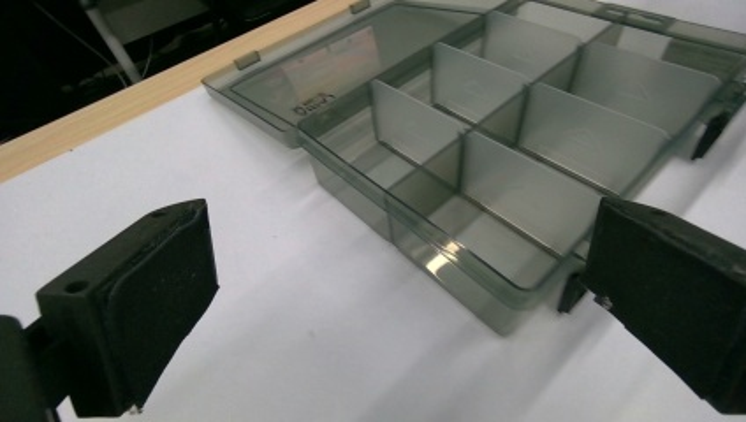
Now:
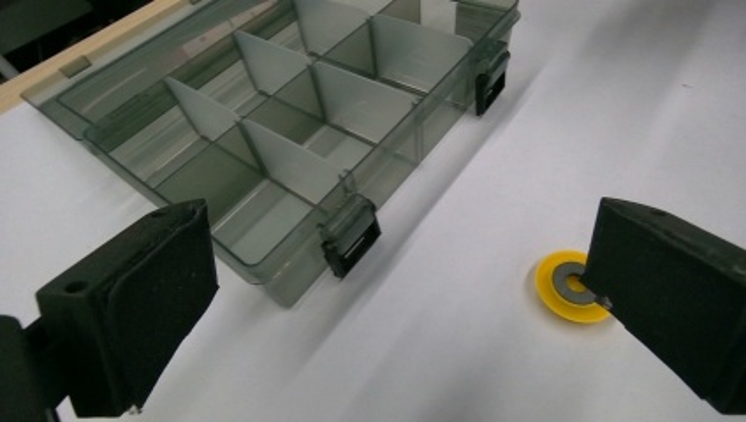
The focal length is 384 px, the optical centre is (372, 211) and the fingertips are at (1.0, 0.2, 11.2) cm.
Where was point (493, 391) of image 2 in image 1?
out of view
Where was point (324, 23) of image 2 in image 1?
[516, 45]
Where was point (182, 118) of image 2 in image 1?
[367, 120]
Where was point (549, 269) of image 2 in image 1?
out of view
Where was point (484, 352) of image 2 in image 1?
out of view
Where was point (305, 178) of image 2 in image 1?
[511, 199]
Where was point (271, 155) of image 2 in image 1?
[485, 172]
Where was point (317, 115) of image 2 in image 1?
[509, 138]
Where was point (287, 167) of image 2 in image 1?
[498, 186]
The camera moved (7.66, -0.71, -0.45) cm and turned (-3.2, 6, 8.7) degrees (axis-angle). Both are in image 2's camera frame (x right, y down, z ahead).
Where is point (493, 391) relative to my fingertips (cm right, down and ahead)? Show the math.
In image 1: out of view, so can't triangulate
Depth ≈ 13.3 cm
Right of the camera = (x − centre x) × depth ÷ focal length = (493 − 372) × 13.3 ÷ 384 = 4.2 cm
Down from the camera = (y − centre y) × depth ÷ focal length = (391 − 211) × 13.3 ÷ 384 = 6.2 cm
From the fingertips = (right, down, depth) − fingertips = (4.2, 6.2, 13.3) − (1.0, 0.2, 11.2) = (3.2, 6.0, 2.1) cm
Between the fingers? no
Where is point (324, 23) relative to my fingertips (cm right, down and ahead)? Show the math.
In image 1: (516, 45)
Lens distortion: small
With the camera's turn undone = (516, 45) rotated by (3.2, -6, -8.7) degrees = (447, 7)
Disparity in x = 447 − 324 = 123 px
Pixels from centre = 447 − 372 = 75 px
Depth = (focal length × move right − pixels from centre × move ahead) ÷ disparity = (384 × 7.66 − 75 × (-0.45)) ÷ 123 = (2941.44 − (-33.75)) ÷ 123 = 2975.19 ÷ 123 = 24.2 cm
Right of the camera = (x − centre x) × depth ÷ focal length = (324 − 372) × 24.2 ÷ 384 = -3.0 cm
Down from the camera = (y − centre y) × depth ÷ focal length = (23 − 211) × 24.2 ÷ 384 = -11.8 cm
From the fingertips = (right, down, depth) − fingertips = (-3.0, -11.8, 24.2) − (1.0, 0.2, 11.2) = (-4.0, -12.0, 13.0) cm
Between the fingers? no
